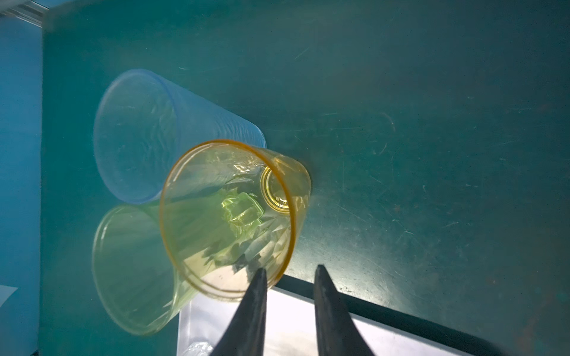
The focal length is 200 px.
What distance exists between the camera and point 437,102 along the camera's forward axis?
192mm

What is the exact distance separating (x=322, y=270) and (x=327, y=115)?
0.171m

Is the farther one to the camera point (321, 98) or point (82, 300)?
point (82, 300)

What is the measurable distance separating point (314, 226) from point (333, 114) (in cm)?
12.1

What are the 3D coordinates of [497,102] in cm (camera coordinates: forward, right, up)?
(17.7, 18.6, 5.0)

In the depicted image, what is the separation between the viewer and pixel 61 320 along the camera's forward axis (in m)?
0.413

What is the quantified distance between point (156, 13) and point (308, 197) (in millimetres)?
352

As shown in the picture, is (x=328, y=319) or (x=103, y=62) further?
(x=103, y=62)

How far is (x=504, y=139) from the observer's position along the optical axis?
0.175 m

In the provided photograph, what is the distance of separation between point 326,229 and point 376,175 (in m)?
0.078

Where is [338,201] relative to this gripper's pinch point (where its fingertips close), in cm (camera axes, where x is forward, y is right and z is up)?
(12.9, 5.9, 1.1)

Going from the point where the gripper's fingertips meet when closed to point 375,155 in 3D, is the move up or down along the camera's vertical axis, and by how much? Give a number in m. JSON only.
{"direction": "up", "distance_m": 0.059}

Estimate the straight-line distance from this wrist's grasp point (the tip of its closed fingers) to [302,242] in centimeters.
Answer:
15.0

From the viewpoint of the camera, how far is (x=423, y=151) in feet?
0.643

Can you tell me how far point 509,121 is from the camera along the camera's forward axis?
0.570ft

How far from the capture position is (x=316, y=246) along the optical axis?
0.232 meters

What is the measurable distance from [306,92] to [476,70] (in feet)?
0.521

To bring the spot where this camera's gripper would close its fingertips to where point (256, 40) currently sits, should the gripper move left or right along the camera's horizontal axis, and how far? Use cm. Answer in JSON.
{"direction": "left", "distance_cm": 3.8}

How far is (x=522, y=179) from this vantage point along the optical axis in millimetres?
172

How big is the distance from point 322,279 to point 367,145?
6.34 inches

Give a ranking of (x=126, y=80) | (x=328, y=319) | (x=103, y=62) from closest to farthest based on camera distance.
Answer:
(x=328, y=319), (x=126, y=80), (x=103, y=62)

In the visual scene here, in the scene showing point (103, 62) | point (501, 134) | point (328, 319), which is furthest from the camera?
point (103, 62)

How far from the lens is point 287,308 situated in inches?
9.54

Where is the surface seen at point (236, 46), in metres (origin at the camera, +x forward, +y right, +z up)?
(0.265, -0.067, 0.146)

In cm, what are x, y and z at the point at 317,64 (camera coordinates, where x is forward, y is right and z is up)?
(22.9, 3.4, 10.7)

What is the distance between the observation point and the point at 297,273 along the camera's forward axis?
0.788ft

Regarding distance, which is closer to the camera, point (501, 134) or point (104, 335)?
point (501, 134)
